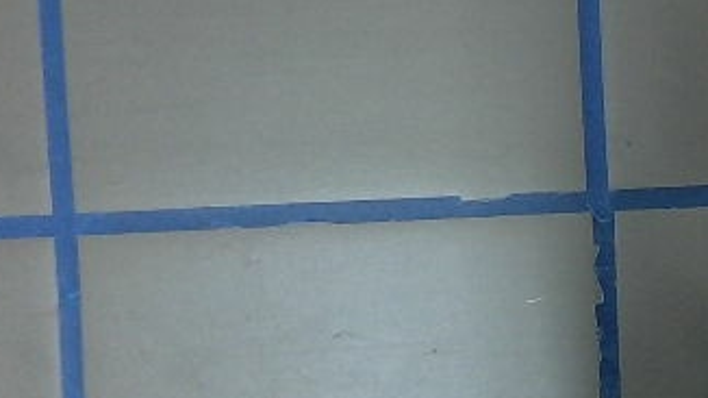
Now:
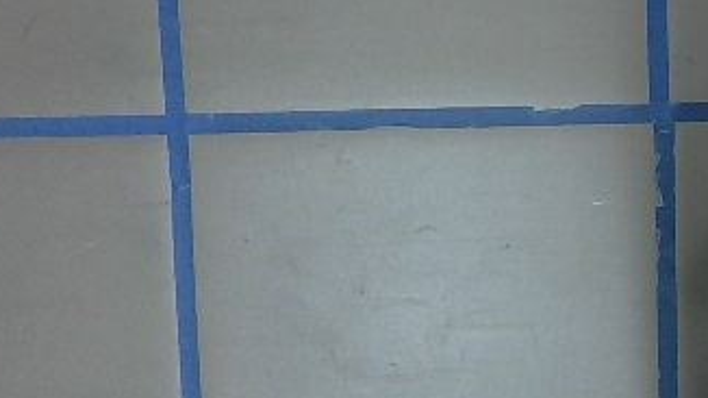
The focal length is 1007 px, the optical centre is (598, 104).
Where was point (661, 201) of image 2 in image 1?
[601, 297]
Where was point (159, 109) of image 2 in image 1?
[45, 209]
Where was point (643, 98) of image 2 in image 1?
[580, 186]
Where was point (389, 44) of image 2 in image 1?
[301, 132]
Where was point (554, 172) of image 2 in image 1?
[484, 268]
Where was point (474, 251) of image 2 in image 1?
[397, 357]
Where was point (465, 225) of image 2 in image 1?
[387, 328]
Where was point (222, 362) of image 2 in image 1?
out of view
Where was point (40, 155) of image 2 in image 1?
out of view
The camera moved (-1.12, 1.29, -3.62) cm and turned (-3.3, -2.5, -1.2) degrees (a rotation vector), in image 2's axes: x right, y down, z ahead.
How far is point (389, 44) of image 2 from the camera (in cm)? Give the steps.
Match in image 1: (301, 132)
Lens distortion: small
Corrected for the turn = (301, 132) rotated by (3.3, 2.5, 1.2) degrees = (348, 68)
Shift in x = 348 - 389 = -41 px
Pixels from centre = 348 - 598 = -250 px
Depth = (focal length * move right - pixels from centre * move ahead) / shift = (1007 * (-1.12) - (-250) * (-3.62)) / (-41) = (-1127.84 - 905) / (-41) = -2032.84 / (-41) = 49.6 cm
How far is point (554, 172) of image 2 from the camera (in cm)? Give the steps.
Match in image 1: (484, 268)
Lens distortion: small
Corrected for the turn = (484, 268) rotated by (3.3, 2.5, 1.2) degrees = (526, 206)
Shift in y = 206 - 172 = 34 px
Pixels from centre = 206 - 104 = 102 px
Depth = (focal length * move down - pixels from centre * move ahead) / shift = (1007 * 1.29 - 102 * (-3.62)) / 34 = (1299.03 - (-369.24)) / 34 = 1668.27 / 34 = 49.1 cm
